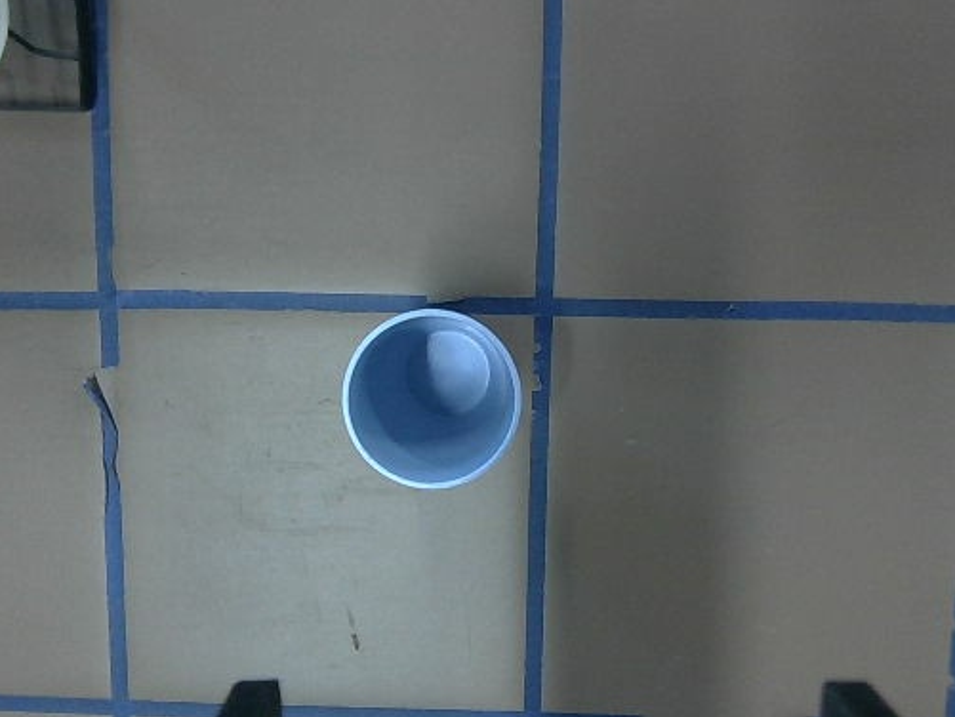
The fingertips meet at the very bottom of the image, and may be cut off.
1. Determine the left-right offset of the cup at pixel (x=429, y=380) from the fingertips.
4.1 cm to the left, roughly.
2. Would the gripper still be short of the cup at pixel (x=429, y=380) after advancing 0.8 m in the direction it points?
No
